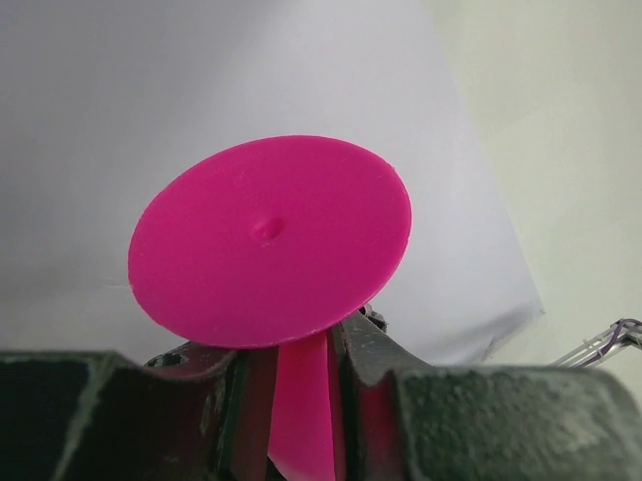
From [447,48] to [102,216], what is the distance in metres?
0.651

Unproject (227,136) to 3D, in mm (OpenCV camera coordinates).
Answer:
(-147, -169, 622)

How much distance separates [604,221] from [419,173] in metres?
0.467

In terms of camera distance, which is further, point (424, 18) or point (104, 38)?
point (424, 18)

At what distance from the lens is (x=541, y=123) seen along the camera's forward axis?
0.764 m

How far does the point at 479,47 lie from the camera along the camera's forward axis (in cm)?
70.6

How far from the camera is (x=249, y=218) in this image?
0.363 feet

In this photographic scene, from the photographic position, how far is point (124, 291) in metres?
0.637

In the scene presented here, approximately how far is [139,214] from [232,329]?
1.963ft

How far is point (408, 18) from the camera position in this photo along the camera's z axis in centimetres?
64.8

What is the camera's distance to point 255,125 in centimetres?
62.7

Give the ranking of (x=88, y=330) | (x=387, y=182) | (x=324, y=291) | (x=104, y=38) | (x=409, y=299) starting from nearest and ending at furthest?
(x=324, y=291) < (x=387, y=182) < (x=104, y=38) < (x=88, y=330) < (x=409, y=299)

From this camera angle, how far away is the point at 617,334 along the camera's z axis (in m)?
0.709

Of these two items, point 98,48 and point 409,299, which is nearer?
point 98,48

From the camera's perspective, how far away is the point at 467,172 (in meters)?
0.730

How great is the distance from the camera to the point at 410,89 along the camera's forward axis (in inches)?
26.42

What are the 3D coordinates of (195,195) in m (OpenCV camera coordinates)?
(-0.038, -0.014, 0.118)

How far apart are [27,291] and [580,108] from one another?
1.055 meters

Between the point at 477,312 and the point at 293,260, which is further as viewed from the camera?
the point at 477,312

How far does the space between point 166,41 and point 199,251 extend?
1.980 feet

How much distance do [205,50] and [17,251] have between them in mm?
427

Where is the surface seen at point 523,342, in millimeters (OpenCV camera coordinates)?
(451, 220, 866)

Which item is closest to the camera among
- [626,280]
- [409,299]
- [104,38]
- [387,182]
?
[387,182]
